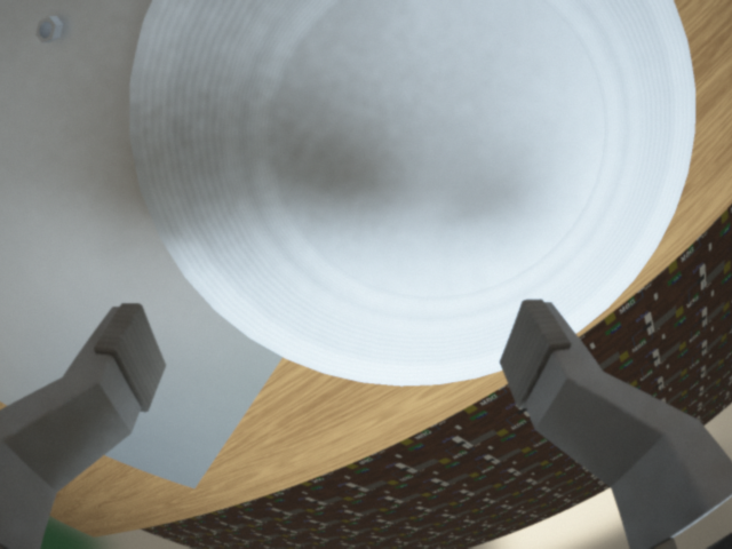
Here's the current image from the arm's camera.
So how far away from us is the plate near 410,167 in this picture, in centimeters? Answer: About 13 cm from the camera.
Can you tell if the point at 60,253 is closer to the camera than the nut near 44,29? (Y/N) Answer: N.
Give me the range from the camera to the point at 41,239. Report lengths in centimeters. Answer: It's 13 cm away.
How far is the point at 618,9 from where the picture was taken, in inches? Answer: Its depth is about 3 in.
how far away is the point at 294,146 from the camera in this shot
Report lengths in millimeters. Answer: It's roughly 120 mm from the lens.
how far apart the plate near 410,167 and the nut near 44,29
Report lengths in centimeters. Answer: ~15 cm
